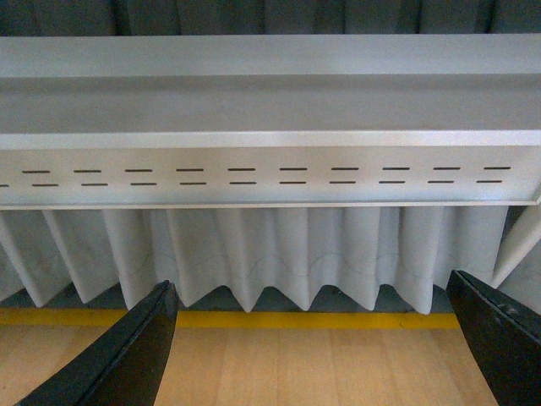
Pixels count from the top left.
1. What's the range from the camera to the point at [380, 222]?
~713 mm
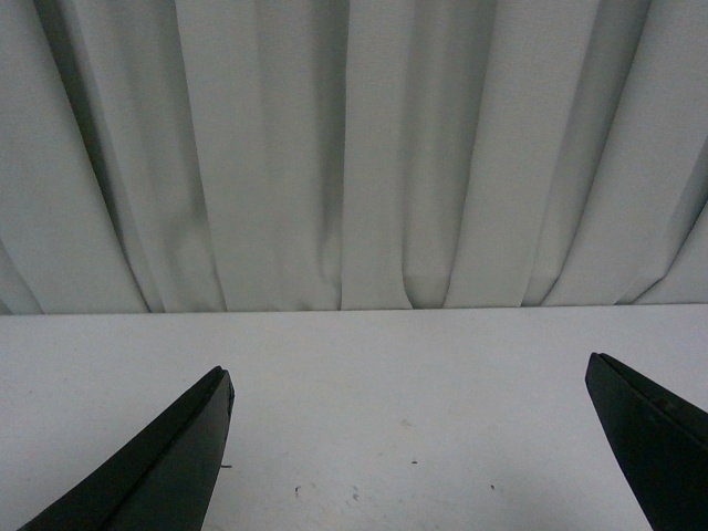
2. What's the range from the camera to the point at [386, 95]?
~373 mm
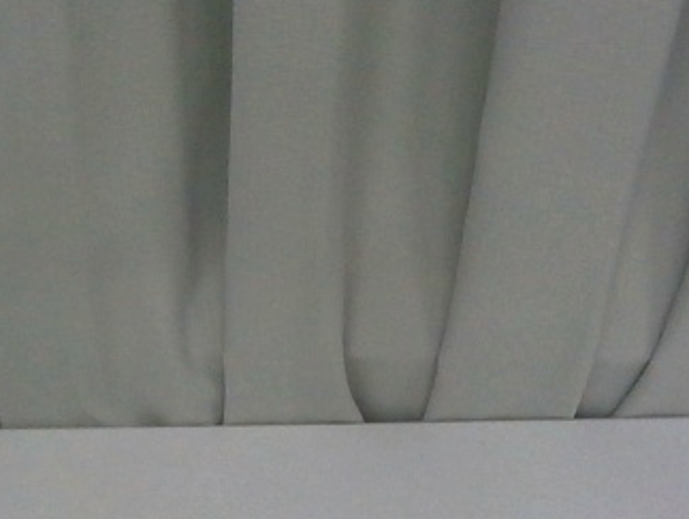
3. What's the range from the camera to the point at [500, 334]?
~493 mm
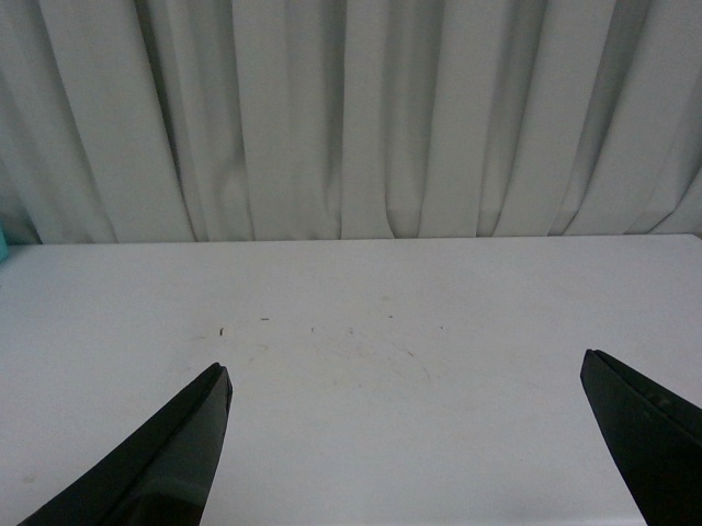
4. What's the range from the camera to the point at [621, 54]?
~542 mm
